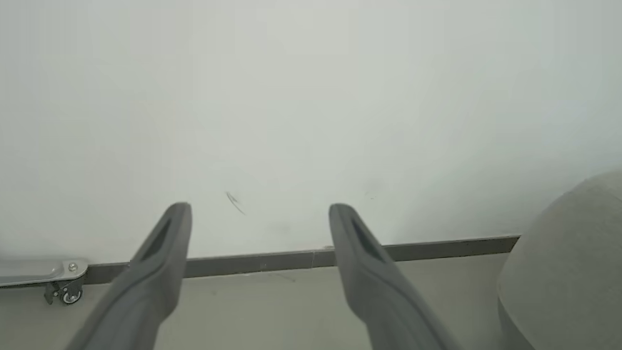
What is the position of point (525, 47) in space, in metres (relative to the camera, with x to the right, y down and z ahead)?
(0.355, -0.211, 0.622)

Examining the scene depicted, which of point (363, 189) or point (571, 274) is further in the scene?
point (363, 189)

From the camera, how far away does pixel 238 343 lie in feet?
1.945

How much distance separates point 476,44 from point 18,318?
3.087 ft

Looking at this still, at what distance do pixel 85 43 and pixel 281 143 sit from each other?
13.49 inches

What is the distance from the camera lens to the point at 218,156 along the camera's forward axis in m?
0.609

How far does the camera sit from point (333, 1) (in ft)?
1.735

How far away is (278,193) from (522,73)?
0.476 metres

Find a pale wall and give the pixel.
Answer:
[267, 59]

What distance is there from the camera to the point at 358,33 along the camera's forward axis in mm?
558

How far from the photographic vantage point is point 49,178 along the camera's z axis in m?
0.550

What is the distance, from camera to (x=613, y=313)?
1.350 feet

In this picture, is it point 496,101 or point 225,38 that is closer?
point 225,38

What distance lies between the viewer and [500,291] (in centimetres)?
59.4

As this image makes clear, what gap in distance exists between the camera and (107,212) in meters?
0.606

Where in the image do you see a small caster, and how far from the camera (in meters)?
(66, 292), 0.593 meters

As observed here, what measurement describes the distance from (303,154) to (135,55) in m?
0.322

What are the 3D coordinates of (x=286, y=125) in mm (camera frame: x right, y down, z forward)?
(-43, -86, 611)

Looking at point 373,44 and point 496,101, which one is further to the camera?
point 496,101
